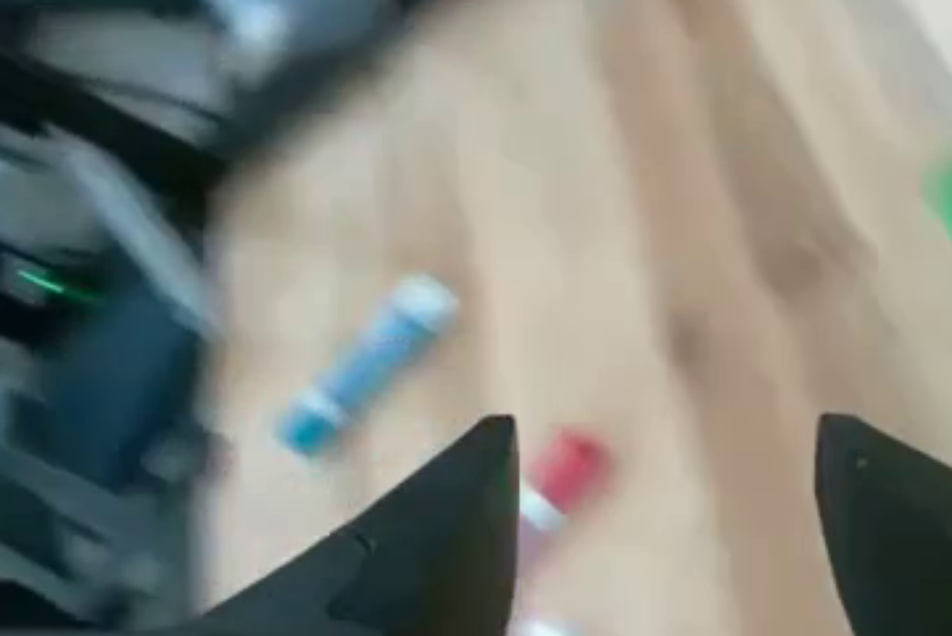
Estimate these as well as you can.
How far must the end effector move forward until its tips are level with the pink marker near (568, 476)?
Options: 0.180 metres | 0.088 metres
0.180 metres
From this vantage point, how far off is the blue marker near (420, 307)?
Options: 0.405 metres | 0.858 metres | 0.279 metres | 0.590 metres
0.405 metres
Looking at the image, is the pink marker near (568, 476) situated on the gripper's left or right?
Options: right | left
left
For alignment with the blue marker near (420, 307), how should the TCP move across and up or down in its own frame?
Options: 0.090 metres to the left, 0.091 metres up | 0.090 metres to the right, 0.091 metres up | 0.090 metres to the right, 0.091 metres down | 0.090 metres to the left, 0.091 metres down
0.090 metres to the left, 0.091 metres down
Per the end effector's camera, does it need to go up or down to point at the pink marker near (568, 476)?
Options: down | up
down
